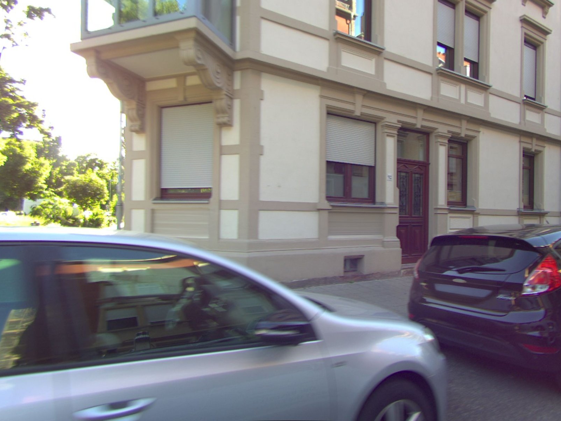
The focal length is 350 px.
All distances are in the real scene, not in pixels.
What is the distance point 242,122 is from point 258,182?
41.8 inches

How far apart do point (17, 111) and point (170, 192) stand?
12298 mm

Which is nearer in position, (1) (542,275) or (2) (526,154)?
(1) (542,275)

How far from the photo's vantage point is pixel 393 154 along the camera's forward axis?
7830 millimetres

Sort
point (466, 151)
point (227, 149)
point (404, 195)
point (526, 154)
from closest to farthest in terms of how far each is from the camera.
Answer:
1. point (227, 149)
2. point (404, 195)
3. point (466, 151)
4. point (526, 154)

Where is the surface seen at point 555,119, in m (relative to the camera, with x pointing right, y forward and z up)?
(9.39, 11.46, 2.98)

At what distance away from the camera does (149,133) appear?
6851mm

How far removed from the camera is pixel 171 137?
22.6 ft

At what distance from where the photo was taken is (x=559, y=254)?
3.09m

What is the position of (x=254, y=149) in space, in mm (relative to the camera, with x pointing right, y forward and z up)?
(-452, 6134, 1037)

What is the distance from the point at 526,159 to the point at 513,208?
84.6 inches

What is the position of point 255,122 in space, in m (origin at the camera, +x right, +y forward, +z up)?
(-0.44, 6.21, 1.51)

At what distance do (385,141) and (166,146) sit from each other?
4706 mm

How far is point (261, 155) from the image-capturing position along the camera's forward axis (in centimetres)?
626

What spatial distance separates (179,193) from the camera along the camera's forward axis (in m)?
6.83

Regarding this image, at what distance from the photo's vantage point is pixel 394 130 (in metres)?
7.83

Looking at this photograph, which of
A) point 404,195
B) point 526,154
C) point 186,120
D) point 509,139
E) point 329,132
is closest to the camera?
point 186,120

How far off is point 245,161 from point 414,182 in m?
4.65

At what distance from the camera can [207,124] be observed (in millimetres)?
6572

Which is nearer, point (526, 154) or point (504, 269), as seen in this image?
point (504, 269)

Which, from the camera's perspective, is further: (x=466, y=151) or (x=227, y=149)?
(x=466, y=151)

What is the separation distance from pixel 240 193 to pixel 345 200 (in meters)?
2.24

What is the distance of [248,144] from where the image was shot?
20.1 ft
